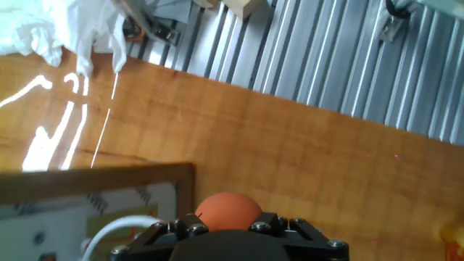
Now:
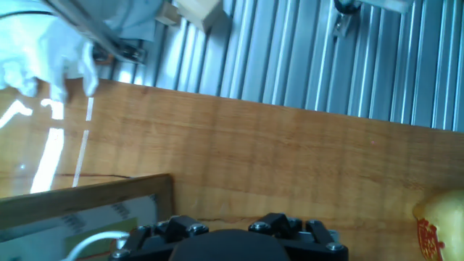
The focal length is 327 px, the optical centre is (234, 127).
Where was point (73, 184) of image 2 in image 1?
[92, 161]
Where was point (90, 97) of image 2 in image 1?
[117, 74]
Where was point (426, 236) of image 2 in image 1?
[456, 260]
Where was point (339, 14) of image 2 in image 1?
[389, 18]
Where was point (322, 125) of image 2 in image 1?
[356, 131]
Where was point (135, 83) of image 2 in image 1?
[166, 65]
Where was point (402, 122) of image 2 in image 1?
[441, 139]
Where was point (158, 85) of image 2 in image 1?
[189, 71]
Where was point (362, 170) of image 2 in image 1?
[394, 184]
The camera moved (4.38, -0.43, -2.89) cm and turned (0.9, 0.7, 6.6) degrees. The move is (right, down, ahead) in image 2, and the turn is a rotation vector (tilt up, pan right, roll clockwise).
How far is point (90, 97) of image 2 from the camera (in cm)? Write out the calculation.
In image 1: (117, 74)
Lens distortion: small
Corrected for the turn = (117, 74) rotated by (-0.9, -0.7, -6.6) degrees = (108, 93)
Disparity in x = 108 - 90 = 18 px
Pixels from centre = 108 - 234 = -126 px
Depth = (focal length · move right - pixels from centre · move ahead) / disparity = (327 · 4.38 - (-126) · (-2.89)) / 18 = (1432.26 - 364.14) / 18 = 1068.12 / 18 = 59.3 cm
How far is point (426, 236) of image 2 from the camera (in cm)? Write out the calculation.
In image 1: (456, 260)
Lens distortion: small
Corrected for the turn = (456, 260) rotated by (-0.9, -0.7, -6.6) degrees = (466, 239)
Disparity in x = 466 - 426 = 40 px
Pixels from centre = 466 - 234 = 232 px
Depth = (focal length · move right - pixels from centre · move ahead) / disparity = (327 · 4.38 - 232 · (-2.89)) / 40 = (1432.26 - (-670.48)) / 40 = 2102.74 / 40 = 52.6 cm
